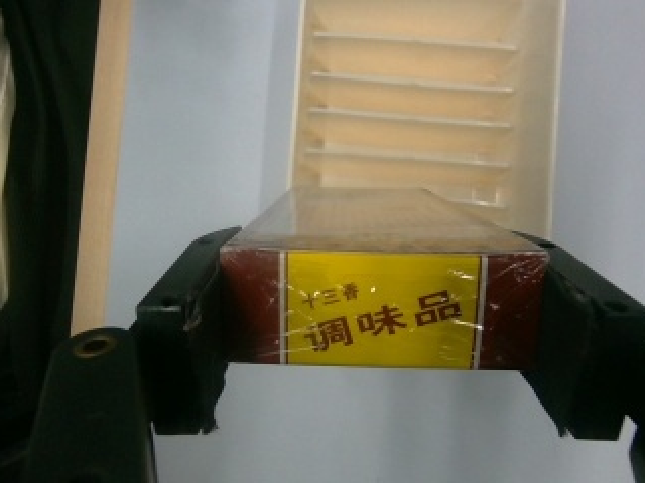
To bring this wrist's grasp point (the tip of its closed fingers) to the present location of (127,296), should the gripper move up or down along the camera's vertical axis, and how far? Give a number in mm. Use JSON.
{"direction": "down", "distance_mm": 35}

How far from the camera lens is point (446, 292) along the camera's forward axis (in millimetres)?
79

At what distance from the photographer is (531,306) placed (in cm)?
8.1

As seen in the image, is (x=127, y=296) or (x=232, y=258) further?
(x=127, y=296)

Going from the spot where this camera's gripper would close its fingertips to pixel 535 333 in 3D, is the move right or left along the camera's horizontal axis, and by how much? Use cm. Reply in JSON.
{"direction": "right", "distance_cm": 3.0}

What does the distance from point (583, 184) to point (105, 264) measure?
361mm

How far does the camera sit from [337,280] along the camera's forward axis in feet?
0.259

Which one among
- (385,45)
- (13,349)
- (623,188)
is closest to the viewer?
(385,45)

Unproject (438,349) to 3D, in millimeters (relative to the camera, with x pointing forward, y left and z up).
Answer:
(82, -22, -20)

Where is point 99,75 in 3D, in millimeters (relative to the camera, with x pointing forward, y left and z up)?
(332, 169, 127)

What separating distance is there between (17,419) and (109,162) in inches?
10.71

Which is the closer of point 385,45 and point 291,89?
point 385,45

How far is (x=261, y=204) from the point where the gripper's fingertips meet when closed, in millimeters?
222

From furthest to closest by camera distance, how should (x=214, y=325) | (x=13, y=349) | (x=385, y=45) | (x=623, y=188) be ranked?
(x=13, y=349) → (x=623, y=188) → (x=385, y=45) → (x=214, y=325)

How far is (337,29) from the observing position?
0.297m

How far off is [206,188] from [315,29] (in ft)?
0.441

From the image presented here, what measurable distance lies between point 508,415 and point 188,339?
0.319 metres

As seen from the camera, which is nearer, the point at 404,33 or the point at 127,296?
the point at 404,33

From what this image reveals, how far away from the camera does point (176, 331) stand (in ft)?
0.227

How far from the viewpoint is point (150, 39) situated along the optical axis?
1.069ft

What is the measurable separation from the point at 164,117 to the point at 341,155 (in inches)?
5.60

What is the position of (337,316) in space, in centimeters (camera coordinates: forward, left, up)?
(8.1, -0.3, -1.4)

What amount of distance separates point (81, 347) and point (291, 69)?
0.295 metres

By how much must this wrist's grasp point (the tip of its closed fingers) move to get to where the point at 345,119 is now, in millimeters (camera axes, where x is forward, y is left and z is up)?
(160, -5, 82)

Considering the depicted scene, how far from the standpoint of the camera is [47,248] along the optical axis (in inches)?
14.27

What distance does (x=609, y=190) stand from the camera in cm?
32.1

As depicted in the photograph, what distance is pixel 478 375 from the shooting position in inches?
12.69
